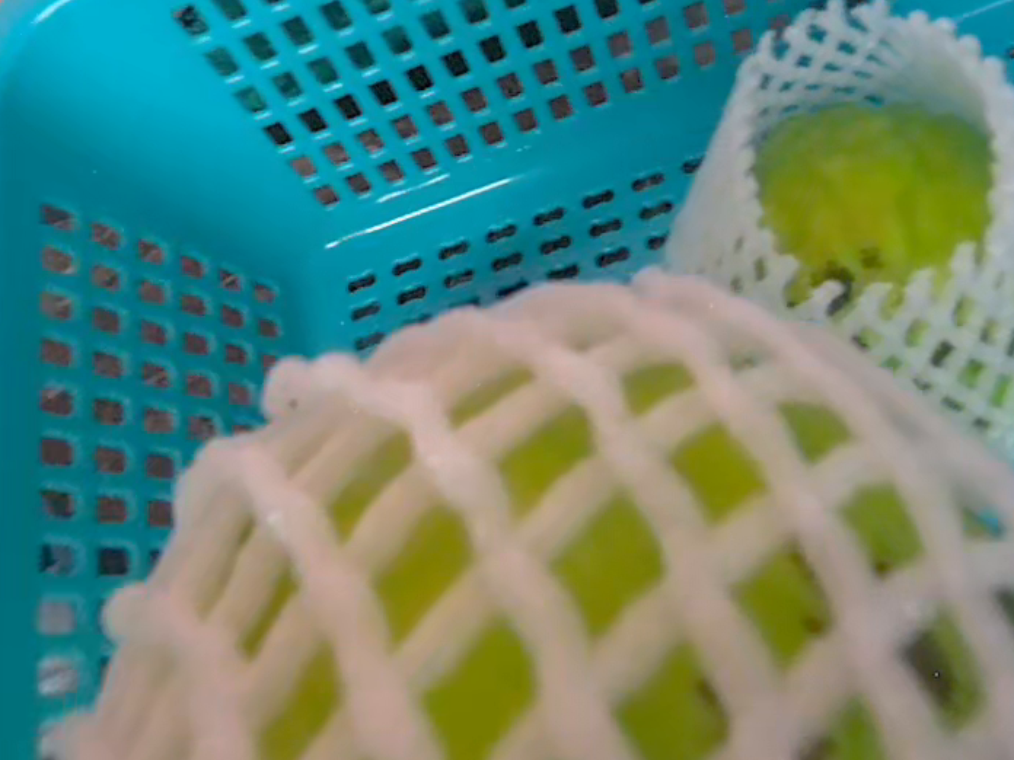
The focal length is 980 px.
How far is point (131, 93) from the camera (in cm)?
24.3
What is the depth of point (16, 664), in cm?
18.5
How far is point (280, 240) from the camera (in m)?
0.291
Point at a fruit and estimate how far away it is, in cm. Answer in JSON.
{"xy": [869, 175], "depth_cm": 17.7}
